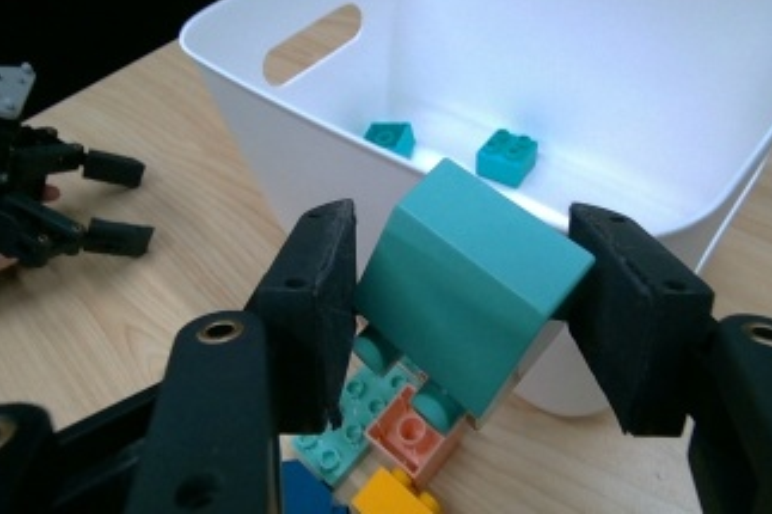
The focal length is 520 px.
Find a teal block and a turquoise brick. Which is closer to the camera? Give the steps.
Teal block: pixel (474, 271), depth ≈ 8.5 cm
Turquoise brick: pixel (390, 135), depth ≈ 37.2 cm
Compare the depths: 8.5 < 37.2
Closer: teal block
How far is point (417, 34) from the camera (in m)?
0.370
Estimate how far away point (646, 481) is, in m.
0.230
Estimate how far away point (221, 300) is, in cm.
33.0
